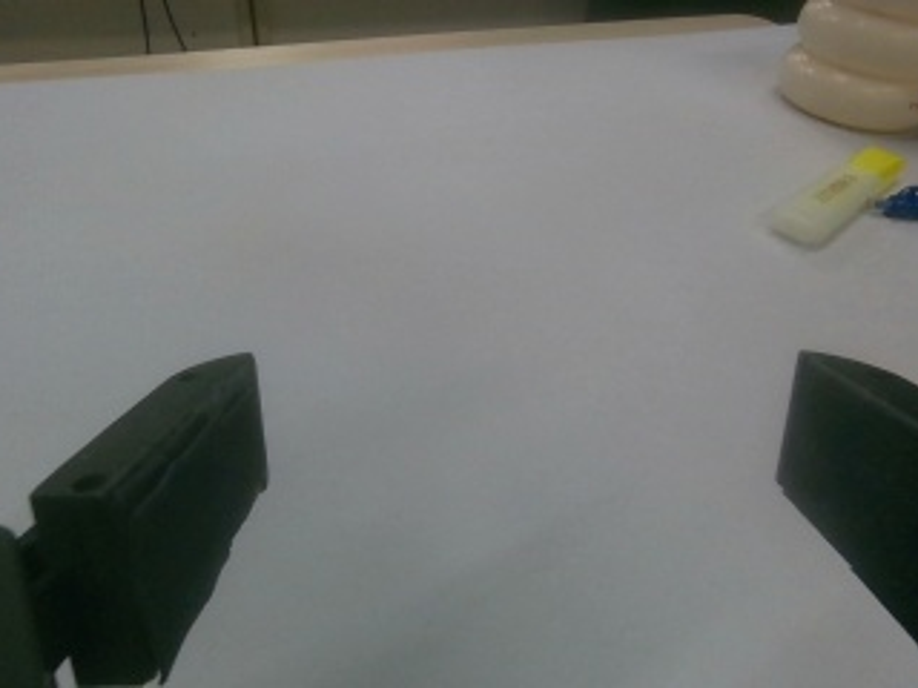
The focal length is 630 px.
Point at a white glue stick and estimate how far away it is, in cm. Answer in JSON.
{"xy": [819, 210], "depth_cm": 28.9}
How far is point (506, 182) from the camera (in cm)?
30.7
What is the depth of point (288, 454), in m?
0.180
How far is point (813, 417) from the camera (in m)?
0.085
